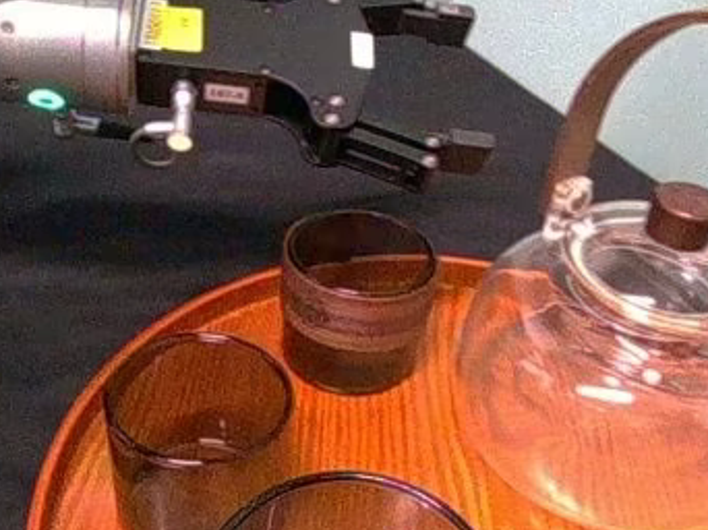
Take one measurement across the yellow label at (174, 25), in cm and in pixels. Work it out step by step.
Physical size ≈ 2.3 cm
Edges: (146, 23), (204, 28)
Size in the image = √((204 − 146)² + (28 − 23)²) = 58 px
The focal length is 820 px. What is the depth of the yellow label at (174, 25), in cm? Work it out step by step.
Depth = focal length × physical size / size in the image = 820 × 2.3 / 58 = 32.5 cm
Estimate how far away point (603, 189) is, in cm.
55.3
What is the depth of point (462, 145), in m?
0.33
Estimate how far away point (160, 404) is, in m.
0.32
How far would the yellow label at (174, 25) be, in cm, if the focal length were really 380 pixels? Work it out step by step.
Depth = focal length × physical size / size in the image = 380 × 2.3 / 58 = 15.1 cm
